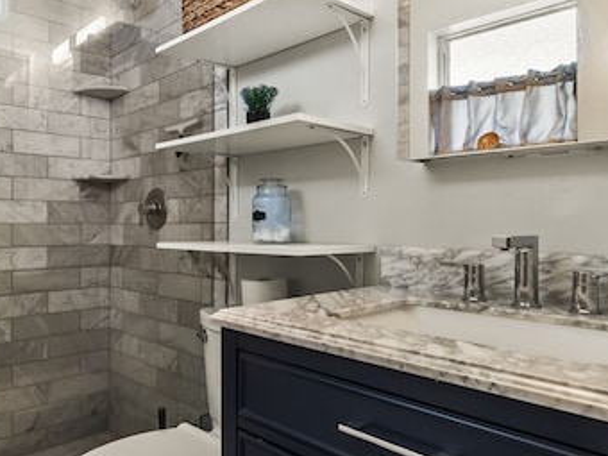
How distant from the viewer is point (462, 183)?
1.38 meters

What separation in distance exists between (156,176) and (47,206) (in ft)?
1.63

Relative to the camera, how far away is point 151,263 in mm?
2187

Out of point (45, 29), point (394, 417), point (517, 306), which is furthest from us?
point (45, 29)

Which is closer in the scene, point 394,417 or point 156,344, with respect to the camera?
point 394,417

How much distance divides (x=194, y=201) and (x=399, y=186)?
957mm

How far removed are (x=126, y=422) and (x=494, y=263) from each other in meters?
1.71

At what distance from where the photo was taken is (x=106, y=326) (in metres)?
2.19

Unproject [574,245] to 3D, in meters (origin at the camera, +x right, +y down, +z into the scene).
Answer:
(0.59, 0.04, 1.21)

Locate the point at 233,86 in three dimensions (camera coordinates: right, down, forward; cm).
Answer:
(-30, -58, 201)

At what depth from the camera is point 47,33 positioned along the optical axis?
1968mm

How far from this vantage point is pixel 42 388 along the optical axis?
6.54 ft

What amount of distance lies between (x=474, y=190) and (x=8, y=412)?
1911 millimetres

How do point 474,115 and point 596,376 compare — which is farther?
point 474,115

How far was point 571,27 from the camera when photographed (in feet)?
3.89

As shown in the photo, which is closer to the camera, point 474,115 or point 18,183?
point 474,115

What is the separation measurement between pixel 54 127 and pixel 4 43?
38 centimetres

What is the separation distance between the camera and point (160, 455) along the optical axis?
4.76ft

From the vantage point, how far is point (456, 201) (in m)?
1.39

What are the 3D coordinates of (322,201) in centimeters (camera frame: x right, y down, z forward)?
(5, -9, 169)

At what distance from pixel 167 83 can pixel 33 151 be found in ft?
2.15

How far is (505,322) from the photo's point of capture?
3.80 ft

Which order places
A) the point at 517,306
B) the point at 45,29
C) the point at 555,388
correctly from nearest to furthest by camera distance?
the point at 555,388, the point at 517,306, the point at 45,29
